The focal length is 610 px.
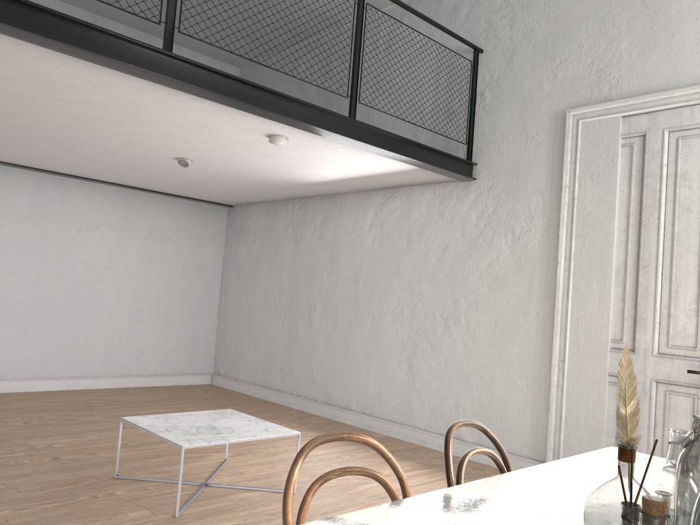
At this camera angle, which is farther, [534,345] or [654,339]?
[534,345]

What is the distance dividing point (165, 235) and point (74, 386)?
213 cm

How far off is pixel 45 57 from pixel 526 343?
12.9ft

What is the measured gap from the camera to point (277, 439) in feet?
17.7

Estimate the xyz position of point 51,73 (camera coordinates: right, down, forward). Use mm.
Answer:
(-1736, -1130, 3527)

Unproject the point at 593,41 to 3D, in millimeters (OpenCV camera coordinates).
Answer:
(1917, -1780, 4767)

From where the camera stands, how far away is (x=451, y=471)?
1.78 meters

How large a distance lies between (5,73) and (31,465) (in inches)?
100

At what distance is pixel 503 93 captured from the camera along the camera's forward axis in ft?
17.5

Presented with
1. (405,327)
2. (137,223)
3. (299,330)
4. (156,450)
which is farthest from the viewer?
(137,223)

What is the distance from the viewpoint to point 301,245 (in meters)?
7.21

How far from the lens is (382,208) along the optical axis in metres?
6.28

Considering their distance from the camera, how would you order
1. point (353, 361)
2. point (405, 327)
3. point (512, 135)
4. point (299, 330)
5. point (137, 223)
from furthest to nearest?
point (137, 223)
point (299, 330)
point (353, 361)
point (405, 327)
point (512, 135)

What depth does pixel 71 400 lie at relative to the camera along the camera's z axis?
6.41 meters

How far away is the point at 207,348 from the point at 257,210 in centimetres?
202

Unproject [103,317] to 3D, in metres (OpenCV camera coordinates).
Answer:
(-2.97, 0.60, 7.31)

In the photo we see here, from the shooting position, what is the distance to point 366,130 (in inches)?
179

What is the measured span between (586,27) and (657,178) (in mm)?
1404

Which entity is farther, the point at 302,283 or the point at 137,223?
the point at 137,223

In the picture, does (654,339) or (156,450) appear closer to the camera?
(654,339)

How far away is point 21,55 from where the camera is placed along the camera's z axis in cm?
327

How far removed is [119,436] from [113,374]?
3.68 meters

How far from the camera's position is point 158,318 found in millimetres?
7798
